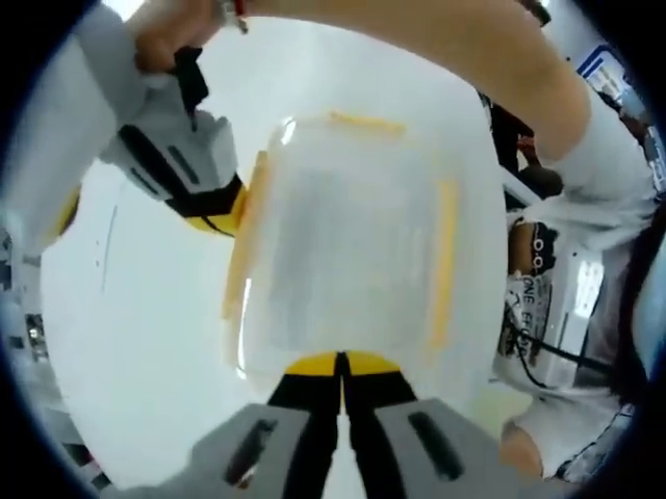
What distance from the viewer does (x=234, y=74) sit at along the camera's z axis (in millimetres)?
240

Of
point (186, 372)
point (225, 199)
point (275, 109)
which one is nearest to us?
point (225, 199)

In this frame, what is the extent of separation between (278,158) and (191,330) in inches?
8.24

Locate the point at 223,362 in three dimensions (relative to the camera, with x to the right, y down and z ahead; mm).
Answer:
(-119, 117, 184)

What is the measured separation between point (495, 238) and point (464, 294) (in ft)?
0.274

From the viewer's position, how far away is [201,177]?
9.8 centimetres

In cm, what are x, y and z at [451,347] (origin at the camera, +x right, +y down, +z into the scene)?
(12.1, 10.5, 19.6)

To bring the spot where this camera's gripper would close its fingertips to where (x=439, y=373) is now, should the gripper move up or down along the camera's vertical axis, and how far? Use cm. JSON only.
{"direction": "down", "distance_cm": 8.4}

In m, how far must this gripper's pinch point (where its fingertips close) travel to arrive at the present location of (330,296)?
0.076

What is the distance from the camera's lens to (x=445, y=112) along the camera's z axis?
241mm

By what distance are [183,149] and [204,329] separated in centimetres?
18.3

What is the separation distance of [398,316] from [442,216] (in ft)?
0.378

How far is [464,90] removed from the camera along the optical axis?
255mm

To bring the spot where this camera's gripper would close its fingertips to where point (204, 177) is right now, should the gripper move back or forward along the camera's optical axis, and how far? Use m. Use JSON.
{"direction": "back", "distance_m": 0.025}

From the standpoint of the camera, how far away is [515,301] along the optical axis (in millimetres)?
215

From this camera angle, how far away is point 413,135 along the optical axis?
9.07 inches

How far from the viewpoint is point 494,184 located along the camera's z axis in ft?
0.746

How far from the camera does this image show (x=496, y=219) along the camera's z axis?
22.0cm

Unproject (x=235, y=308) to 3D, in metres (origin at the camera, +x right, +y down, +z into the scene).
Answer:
(-0.100, 0.057, 0.194)

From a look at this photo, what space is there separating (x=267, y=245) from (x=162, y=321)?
164 mm

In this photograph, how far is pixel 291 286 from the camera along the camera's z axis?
19.9 centimetres

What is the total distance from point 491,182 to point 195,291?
0.378 meters

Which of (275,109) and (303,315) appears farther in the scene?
(275,109)

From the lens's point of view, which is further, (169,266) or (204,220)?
(169,266)

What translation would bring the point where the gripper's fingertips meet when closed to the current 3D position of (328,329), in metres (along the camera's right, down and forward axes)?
(-0.006, 0.023, 0.071)

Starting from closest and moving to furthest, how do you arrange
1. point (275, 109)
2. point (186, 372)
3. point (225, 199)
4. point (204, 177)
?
1. point (204, 177)
2. point (225, 199)
3. point (186, 372)
4. point (275, 109)
